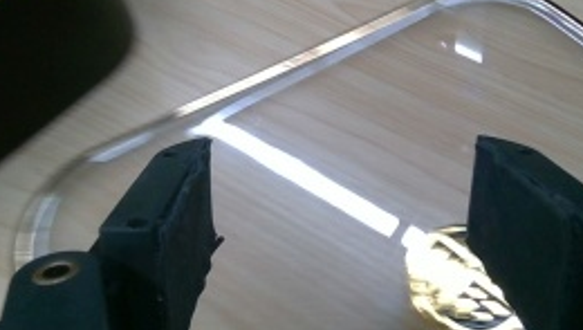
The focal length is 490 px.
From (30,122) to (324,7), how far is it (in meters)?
0.150

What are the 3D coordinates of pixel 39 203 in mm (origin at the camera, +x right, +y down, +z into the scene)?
(-102, 15, 200)

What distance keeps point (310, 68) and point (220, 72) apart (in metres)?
0.043

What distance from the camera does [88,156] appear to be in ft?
0.691

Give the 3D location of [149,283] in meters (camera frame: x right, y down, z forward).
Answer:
(-0.020, 0.017, 0.070)

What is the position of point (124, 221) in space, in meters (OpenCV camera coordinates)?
(-0.024, 0.008, 0.071)

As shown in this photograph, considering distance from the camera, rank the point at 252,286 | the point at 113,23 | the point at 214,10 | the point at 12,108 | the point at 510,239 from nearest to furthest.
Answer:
the point at 510,239 < the point at 252,286 < the point at 12,108 < the point at 113,23 < the point at 214,10

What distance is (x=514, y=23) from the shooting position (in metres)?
0.226

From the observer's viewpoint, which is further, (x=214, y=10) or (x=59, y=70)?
(x=214, y=10)

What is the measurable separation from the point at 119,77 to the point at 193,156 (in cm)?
16.3

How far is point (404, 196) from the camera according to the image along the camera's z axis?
181mm

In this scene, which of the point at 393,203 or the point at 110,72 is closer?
the point at 393,203

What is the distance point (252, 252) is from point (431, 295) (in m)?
0.072

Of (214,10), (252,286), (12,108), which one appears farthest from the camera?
(214,10)

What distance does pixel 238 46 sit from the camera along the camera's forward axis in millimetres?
239

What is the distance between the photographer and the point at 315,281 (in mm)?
167

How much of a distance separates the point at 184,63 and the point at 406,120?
0.111 metres

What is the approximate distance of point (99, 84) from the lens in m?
0.234

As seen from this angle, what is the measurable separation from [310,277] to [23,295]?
0.115 metres

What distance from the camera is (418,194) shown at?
0.595ft

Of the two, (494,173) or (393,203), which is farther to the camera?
(393,203)

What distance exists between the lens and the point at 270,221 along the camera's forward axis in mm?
182

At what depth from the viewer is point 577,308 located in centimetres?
7.3
